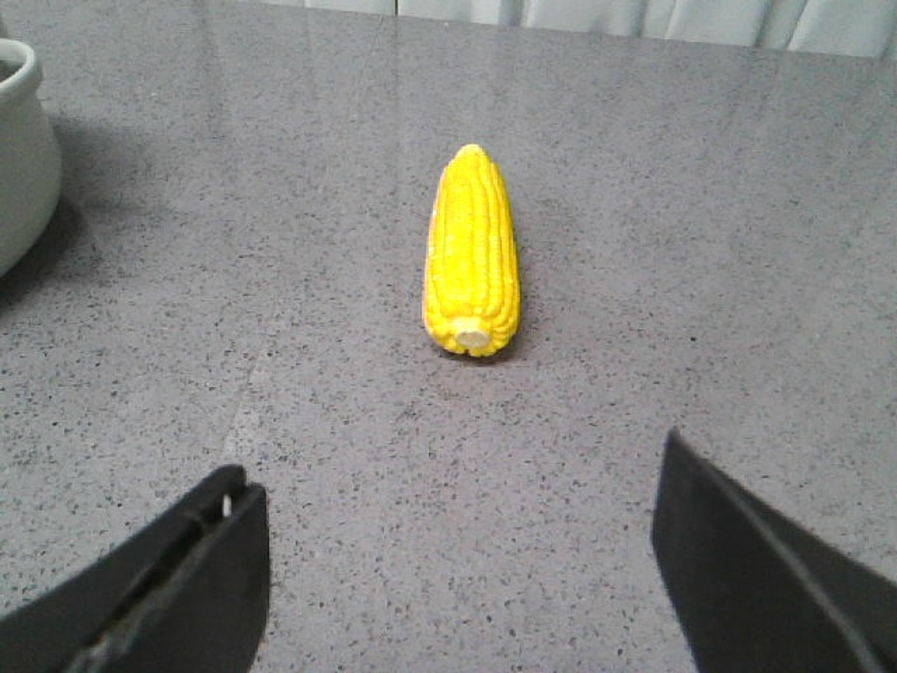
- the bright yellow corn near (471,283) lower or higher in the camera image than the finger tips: Higher.
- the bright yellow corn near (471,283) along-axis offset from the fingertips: 9.3 in.
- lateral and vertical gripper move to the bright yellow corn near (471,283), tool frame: Right 0.4 in, down 1.4 in.
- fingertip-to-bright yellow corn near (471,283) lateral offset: Right 0.4 in.
